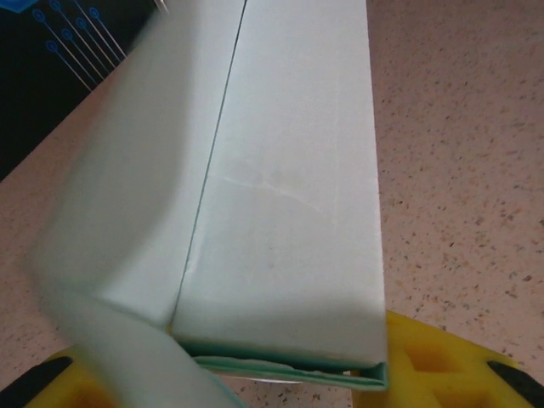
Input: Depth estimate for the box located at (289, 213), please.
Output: 76mm.
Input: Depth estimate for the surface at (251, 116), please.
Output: 89mm.
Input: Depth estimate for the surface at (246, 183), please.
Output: 80mm.
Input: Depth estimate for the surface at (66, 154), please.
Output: 444mm.
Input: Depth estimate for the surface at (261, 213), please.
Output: 76mm.
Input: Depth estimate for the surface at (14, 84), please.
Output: 479mm.
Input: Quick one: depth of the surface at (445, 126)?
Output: 237mm.
